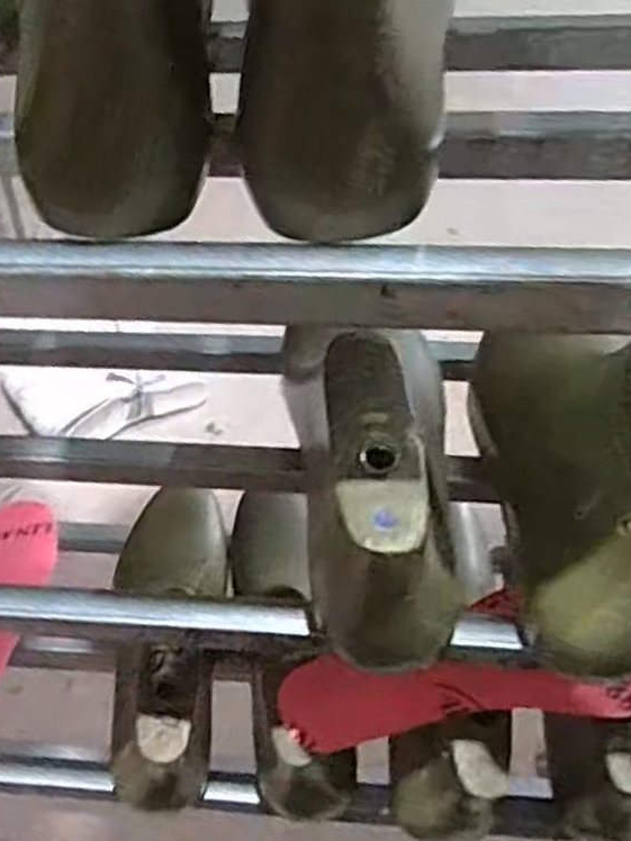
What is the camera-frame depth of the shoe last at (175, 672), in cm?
57.6
